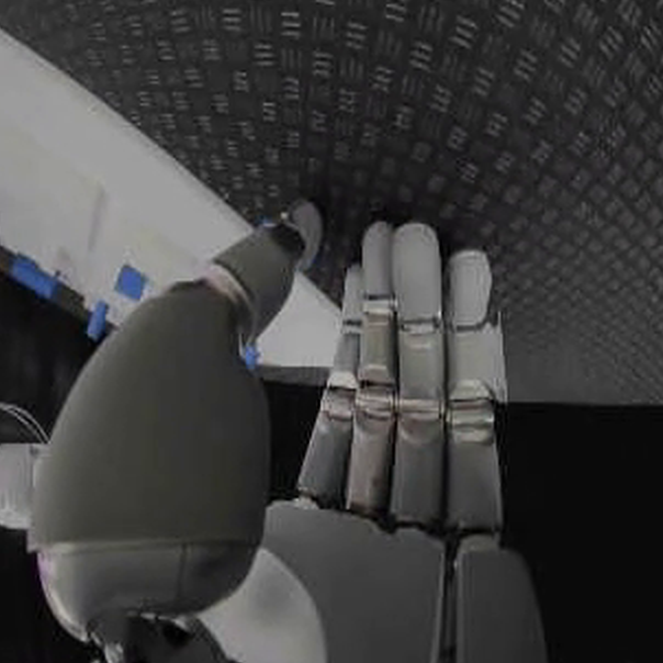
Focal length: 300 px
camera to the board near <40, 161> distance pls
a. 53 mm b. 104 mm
b. 104 mm
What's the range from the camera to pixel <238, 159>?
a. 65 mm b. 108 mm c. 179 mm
b. 108 mm
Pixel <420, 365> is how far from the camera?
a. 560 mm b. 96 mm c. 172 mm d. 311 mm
b. 96 mm
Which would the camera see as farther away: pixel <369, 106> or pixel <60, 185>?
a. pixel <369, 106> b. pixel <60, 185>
b. pixel <60, 185>
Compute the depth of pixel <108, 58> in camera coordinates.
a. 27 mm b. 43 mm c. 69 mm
c. 69 mm
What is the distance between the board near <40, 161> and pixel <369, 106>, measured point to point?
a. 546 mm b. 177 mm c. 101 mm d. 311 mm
b. 177 mm
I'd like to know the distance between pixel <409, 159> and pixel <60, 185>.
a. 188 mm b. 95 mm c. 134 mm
a. 188 mm
